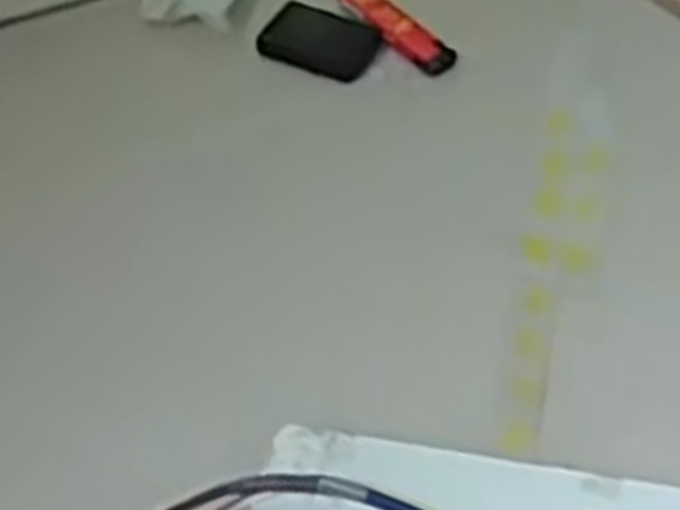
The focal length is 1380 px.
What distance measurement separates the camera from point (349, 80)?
69.4 centimetres

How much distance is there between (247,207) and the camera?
2.151ft

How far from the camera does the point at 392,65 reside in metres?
0.697

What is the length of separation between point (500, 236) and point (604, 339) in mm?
74

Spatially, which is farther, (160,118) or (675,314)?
(160,118)

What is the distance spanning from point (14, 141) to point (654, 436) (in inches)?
13.28

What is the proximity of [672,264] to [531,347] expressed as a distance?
0.079m

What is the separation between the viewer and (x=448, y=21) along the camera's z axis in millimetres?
711

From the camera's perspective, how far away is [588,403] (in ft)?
1.841

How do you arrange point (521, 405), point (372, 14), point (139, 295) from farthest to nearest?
point (372, 14) > point (139, 295) > point (521, 405)

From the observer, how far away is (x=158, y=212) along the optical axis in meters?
0.660

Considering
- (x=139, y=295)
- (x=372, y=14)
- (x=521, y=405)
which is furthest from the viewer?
(x=372, y=14)

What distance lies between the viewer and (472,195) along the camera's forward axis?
640 millimetres

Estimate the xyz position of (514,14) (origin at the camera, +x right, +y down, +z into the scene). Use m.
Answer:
(0.091, -0.126, 0.714)

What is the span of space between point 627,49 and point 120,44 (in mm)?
260

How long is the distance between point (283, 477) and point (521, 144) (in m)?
0.224

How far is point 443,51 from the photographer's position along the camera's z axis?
0.694 meters

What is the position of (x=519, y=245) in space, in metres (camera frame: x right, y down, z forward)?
(0.081, -0.004, 0.623)

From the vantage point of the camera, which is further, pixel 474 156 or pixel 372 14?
pixel 372 14

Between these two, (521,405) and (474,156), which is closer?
(521,405)

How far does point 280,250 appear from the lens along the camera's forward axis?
64.4 cm

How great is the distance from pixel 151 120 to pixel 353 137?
4.04 inches

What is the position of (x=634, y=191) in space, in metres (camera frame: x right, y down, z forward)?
(0.133, -0.029, 0.619)
